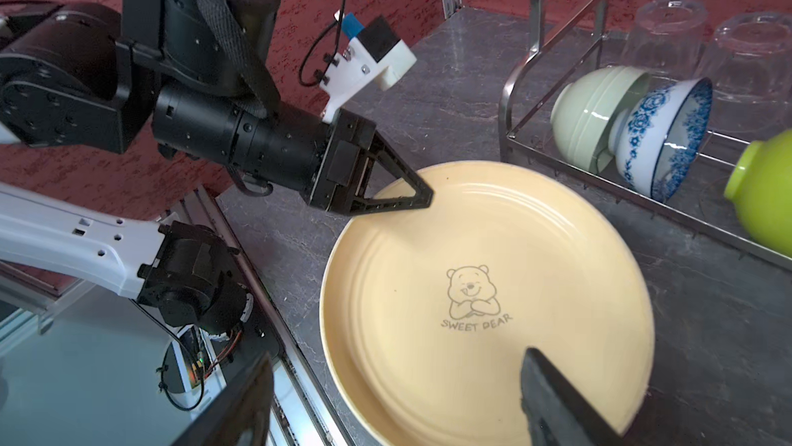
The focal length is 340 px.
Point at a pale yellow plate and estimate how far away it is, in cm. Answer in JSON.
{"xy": [476, 278], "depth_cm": 24.6}
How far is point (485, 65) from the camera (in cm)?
67.6
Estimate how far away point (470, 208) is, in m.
0.283
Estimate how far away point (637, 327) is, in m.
0.183
